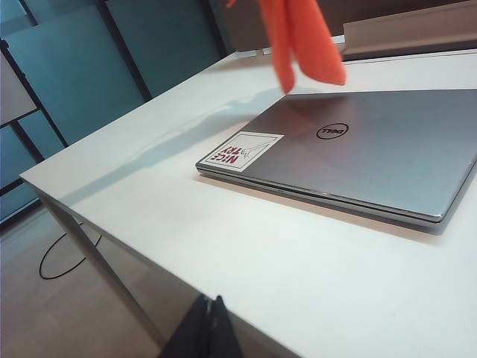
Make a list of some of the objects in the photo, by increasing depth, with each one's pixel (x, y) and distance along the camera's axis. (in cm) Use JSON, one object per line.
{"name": "silver laptop", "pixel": [402, 156], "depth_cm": 34.0}
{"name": "whiteboard", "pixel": [16, 102], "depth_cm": 147.5}

